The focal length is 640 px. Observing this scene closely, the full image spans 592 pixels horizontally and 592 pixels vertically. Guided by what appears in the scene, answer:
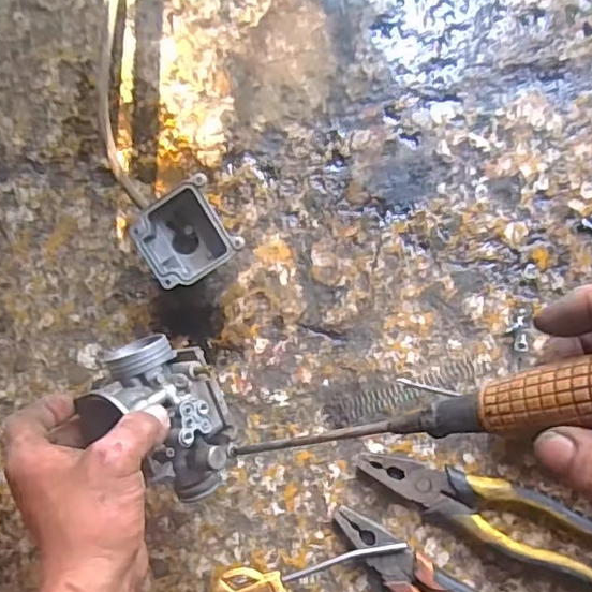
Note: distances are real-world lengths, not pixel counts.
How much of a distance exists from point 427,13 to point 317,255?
19.1 centimetres

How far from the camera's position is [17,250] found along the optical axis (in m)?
0.519

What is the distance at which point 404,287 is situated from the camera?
19.21 inches

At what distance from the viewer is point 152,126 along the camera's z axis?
20.74 inches

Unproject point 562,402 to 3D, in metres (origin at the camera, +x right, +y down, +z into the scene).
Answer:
(0.106, 0.045, 0.253)

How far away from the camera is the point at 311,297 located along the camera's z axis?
0.494 metres

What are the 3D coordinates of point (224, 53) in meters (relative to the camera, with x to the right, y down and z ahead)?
(-0.055, -0.175, 0.528)

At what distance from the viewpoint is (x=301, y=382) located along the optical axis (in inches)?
19.09

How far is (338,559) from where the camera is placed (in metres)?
0.447

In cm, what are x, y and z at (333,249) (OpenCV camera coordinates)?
(2.7, -2.9, 49.8)

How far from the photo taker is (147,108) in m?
0.529

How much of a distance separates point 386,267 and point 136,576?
0.284 metres

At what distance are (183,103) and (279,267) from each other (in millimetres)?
147

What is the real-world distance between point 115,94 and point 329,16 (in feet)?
0.564

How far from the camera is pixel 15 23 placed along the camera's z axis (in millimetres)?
545

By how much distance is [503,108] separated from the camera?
0.502m

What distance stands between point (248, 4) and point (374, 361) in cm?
28.5

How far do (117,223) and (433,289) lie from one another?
24.8 cm
